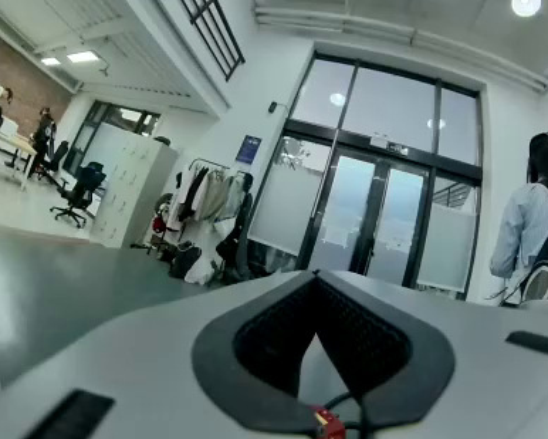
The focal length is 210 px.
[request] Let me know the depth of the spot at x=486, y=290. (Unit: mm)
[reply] Roughly 2467 millimeters.
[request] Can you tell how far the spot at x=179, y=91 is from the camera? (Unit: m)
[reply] I'd say 3.244 meters.
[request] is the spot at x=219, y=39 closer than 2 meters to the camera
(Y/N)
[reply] N
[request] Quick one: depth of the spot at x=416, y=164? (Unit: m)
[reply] 3.052 meters or so.
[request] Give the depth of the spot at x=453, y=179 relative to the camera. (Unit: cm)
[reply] Approximately 294.9 centimeters.
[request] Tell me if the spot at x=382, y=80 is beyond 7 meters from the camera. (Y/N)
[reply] N
